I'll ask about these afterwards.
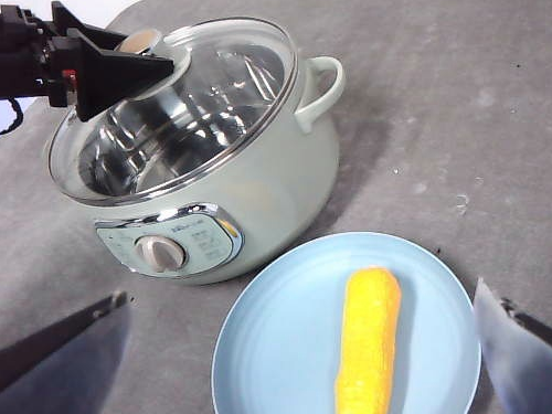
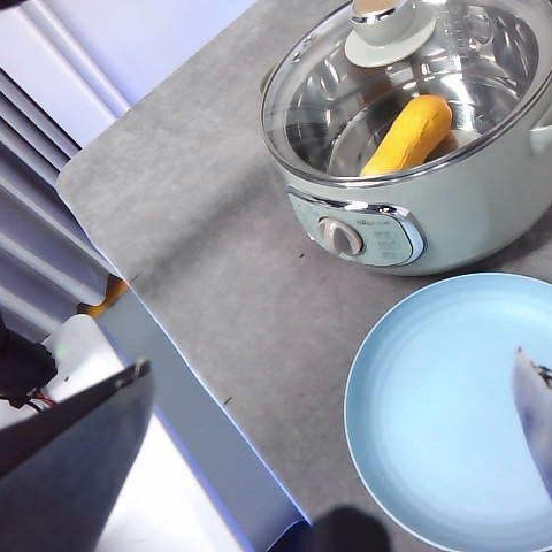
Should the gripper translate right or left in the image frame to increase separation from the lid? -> left
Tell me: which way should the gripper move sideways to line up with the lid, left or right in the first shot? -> left
